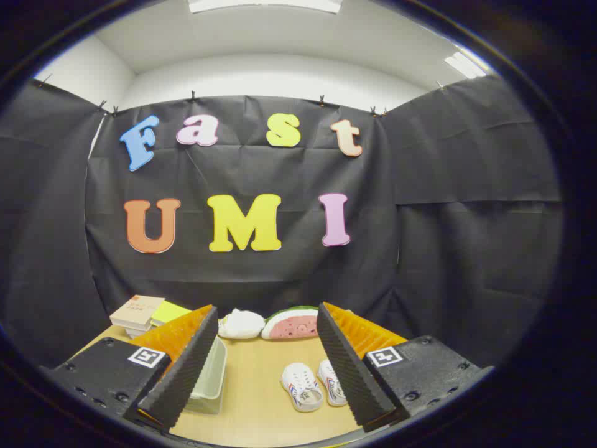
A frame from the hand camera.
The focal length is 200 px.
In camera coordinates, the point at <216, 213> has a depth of 894 millimetres.
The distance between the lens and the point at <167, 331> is 85 millimetres.
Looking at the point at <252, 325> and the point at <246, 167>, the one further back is the point at <246, 167>.
